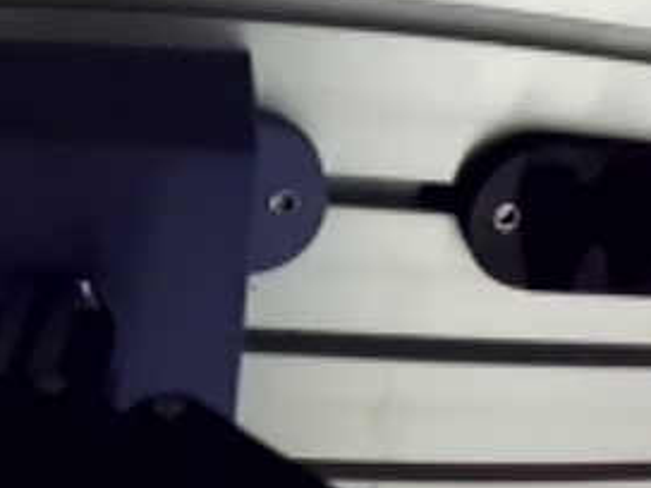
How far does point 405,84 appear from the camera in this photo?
0.781 feet

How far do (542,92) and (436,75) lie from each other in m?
0.030

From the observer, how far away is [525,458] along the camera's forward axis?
0.991ft

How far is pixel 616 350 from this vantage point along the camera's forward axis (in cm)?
29.1

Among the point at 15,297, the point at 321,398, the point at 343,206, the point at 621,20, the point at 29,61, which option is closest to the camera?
the point at 15,297

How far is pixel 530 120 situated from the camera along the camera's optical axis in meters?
0.246

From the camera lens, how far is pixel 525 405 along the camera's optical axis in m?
0.292

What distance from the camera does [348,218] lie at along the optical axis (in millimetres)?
255

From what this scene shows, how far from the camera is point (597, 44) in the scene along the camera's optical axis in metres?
0.243

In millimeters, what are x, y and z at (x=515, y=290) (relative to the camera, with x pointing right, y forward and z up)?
(54, 259, -13)

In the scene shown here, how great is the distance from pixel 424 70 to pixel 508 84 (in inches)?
0.93

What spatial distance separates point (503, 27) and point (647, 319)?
0.107 metres

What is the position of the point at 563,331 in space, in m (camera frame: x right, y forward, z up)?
(0.074, 0.279, -0.027)

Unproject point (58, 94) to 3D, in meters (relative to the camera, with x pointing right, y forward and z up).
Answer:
(-0.056, 0.188, 0.032)

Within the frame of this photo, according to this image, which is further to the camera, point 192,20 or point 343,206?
point 343,206

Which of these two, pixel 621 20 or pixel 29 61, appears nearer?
pixel 29 61

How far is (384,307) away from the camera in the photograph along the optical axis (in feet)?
0.883

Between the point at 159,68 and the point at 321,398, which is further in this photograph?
the point at 321,398

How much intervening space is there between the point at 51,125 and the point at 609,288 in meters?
0.164

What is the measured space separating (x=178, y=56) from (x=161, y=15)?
0.55 inches

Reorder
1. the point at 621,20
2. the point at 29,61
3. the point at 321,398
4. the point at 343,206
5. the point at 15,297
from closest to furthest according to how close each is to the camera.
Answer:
the point at 15,297
the point at 29,61
the point at 621,20
the point at 343,206
the point at 321,398

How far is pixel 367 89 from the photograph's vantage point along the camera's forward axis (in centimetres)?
23.8
